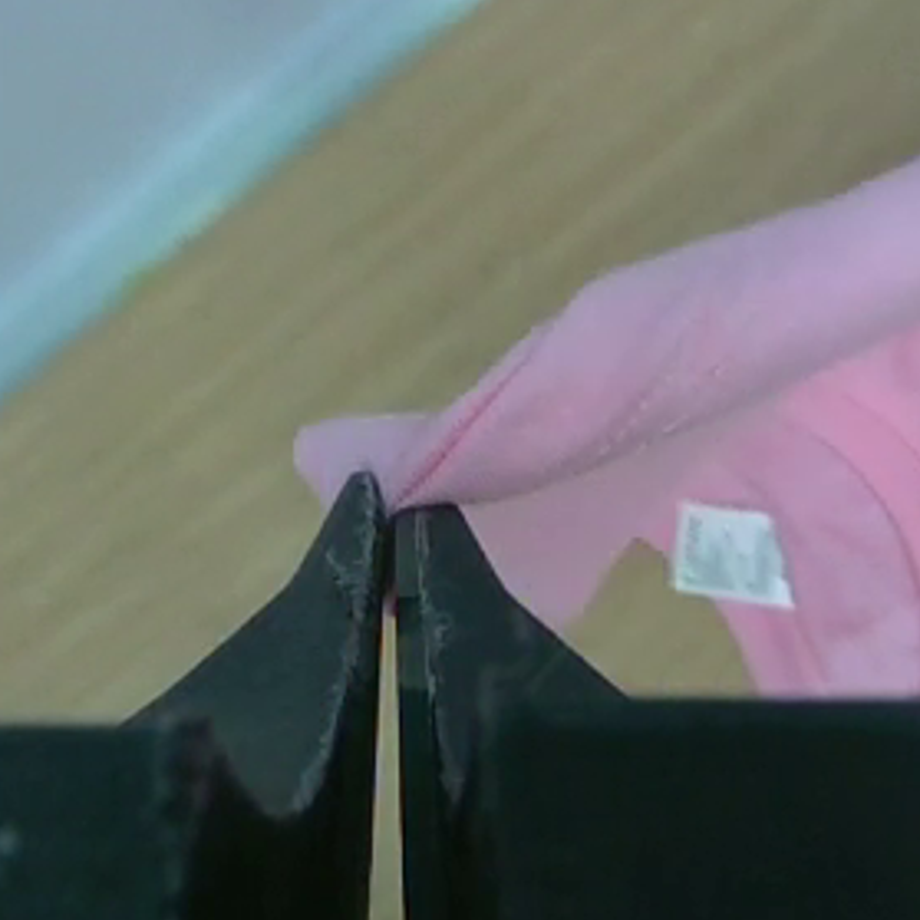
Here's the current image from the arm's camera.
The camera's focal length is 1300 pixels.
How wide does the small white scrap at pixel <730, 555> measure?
That'd be about 3.5 cm.
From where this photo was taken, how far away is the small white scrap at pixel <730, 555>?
It's about 42.9 cm away.
